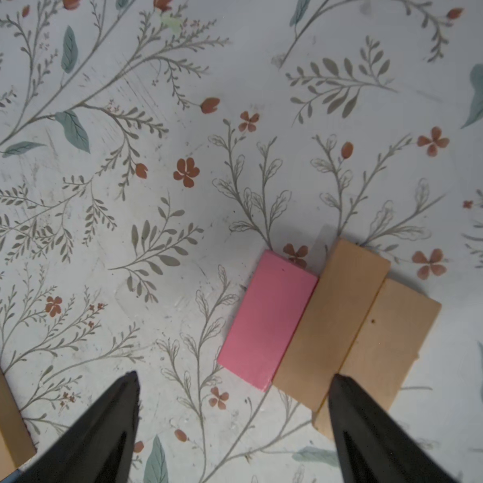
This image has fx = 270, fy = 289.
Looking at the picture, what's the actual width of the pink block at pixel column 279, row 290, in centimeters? 2.9 centimeters
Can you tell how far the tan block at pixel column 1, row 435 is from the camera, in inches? 7.0 inches
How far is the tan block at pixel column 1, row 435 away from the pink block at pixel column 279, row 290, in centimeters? 20.6 centimeters
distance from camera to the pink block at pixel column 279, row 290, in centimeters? 13.4 centimeters
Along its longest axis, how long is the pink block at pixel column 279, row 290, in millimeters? 61 millimeters
